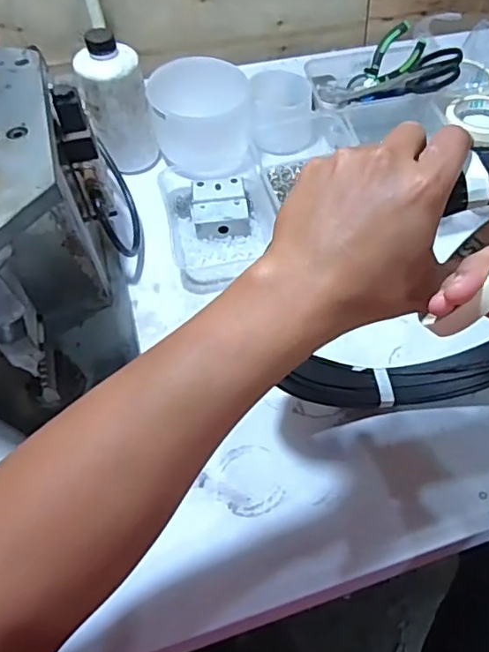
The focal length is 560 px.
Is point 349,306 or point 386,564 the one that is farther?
point 386,564

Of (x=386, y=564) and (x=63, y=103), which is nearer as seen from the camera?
(x=386, y=564)

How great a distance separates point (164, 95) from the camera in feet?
2.263

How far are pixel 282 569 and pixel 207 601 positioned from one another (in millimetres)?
61

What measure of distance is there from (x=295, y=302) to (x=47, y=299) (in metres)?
0.348

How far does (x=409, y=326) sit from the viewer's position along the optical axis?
22.57 inches

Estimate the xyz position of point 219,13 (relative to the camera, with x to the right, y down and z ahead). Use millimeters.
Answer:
(-33, -514, 931)

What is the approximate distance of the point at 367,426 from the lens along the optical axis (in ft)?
1.684

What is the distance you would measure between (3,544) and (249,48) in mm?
936

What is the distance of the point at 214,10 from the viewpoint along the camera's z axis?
0.924 m

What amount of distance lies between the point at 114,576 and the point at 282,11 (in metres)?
0.940

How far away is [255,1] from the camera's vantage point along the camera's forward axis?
0.929 m

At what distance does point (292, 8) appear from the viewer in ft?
3.127

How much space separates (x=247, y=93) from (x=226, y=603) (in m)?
0.554

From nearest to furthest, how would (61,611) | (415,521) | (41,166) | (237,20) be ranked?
(61,611) < (41,166) < (415,521) < (237,20)

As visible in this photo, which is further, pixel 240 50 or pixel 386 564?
pixel 240 50

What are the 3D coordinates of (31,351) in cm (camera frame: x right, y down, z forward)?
(-16.1, 1.9, 47.1)

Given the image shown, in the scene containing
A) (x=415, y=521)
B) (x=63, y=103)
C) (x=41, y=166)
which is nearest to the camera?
(x=41, y=166)

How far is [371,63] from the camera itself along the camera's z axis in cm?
75.0

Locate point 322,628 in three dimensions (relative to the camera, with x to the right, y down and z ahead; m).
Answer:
(0.155, 0.566, 1.059)

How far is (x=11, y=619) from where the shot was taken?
0.268 metres

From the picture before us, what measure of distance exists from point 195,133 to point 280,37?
43.2cm

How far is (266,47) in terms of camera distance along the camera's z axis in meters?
0.998
